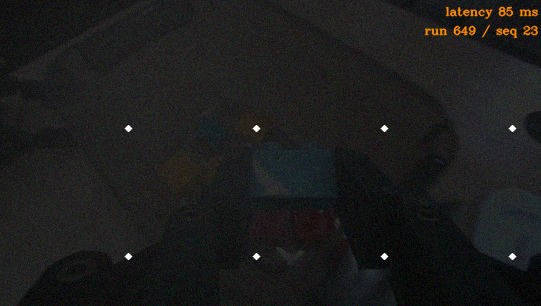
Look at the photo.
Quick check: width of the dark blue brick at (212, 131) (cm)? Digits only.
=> 3.6
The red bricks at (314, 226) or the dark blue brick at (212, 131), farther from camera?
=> dark blue brick
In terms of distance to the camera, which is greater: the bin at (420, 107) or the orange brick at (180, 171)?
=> orange brick
